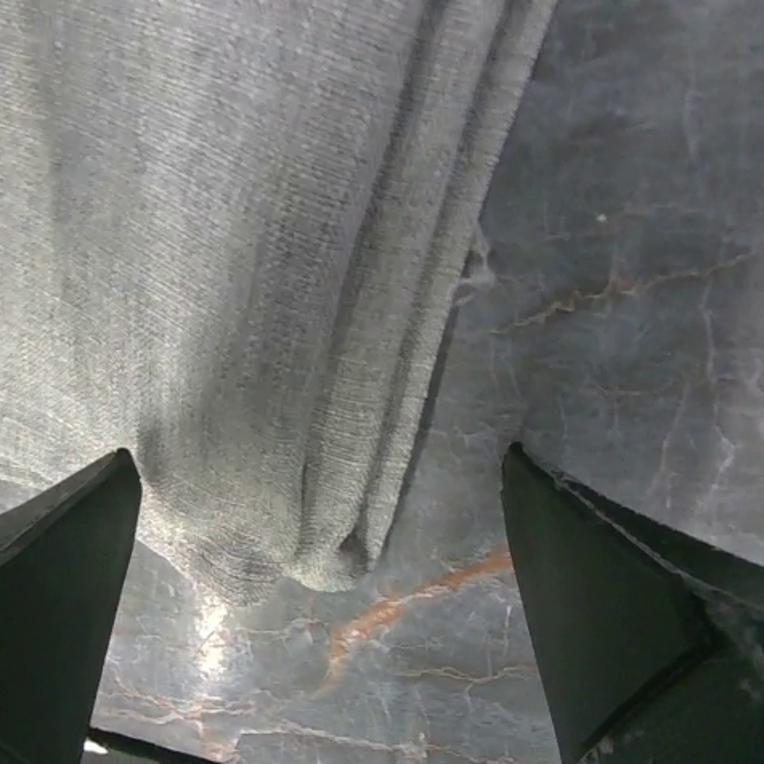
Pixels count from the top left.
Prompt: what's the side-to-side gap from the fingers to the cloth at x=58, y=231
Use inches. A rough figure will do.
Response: Left by 2 inches

